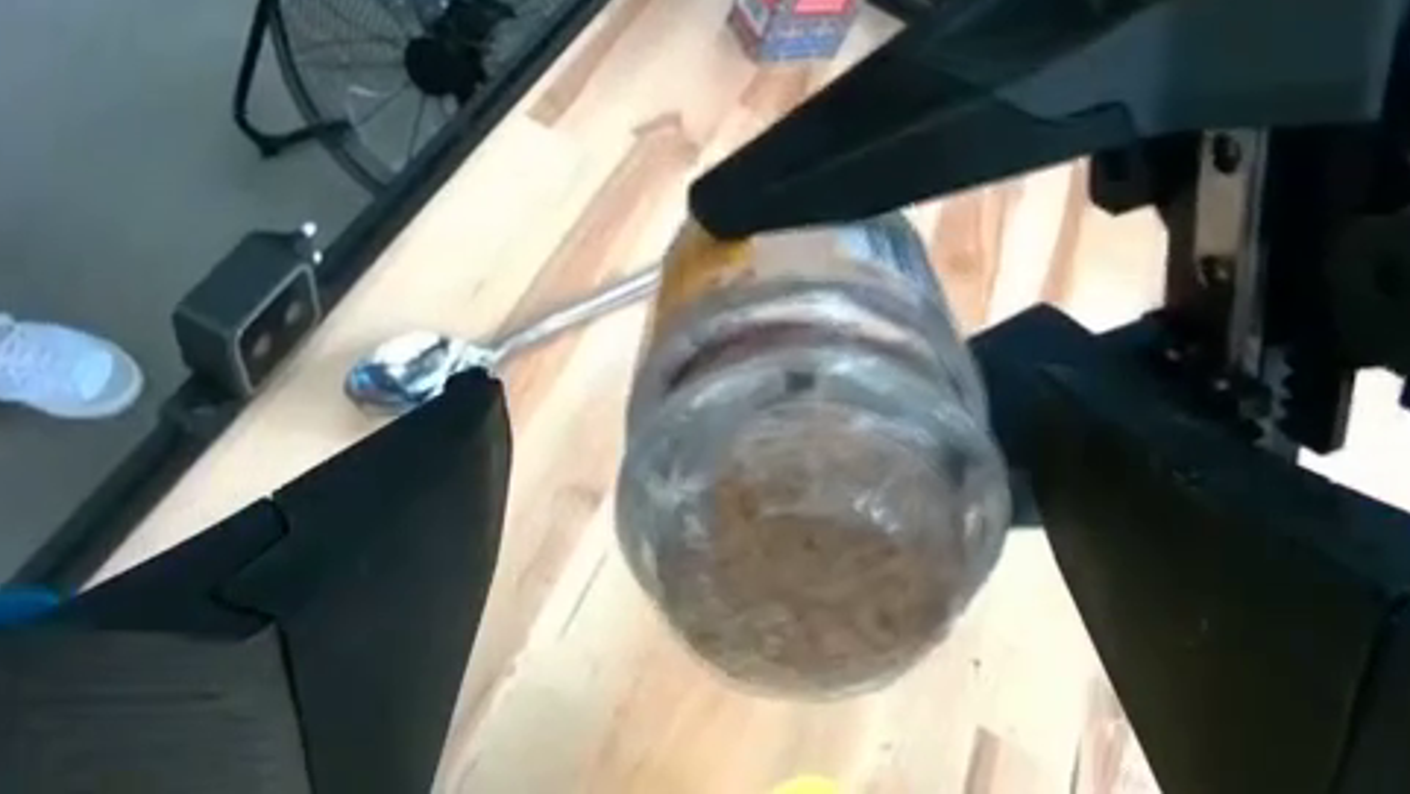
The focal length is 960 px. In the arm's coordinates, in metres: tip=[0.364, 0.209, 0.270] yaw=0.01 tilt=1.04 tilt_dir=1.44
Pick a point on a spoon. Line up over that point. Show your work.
Spoon: at (400, 373)
Going straight down, the gripper lands at: (791, 423)
Gap right in the image: about -0.075 m
Gap up in the image: about 0.147 m
Image right, in the arm's axes = (cos(yaw), sin(yaw)) = (cos(0.01), sin(0.01)) = (1.000, 0.010)
Image up, in the arm's axes = (-sin(yaw), cos(yaw)) = (-0.010, 1.000)
Move = gap right * image right + gap up * image up = -0.075 * (1.000, 0.010) + 0.147 * (-0.010, 1.000) = (-0.076, 0.146) m
New position = tip + move = (0.364, 0.209) + (-0.076, 0.146) = (0.288, 0.355) m
Length of the move = sqrt((-0.076)^2 + 0.146^2) = 0.165 m
Already lined up (within 0.02 m)? 0.165 >= 0.02, so no
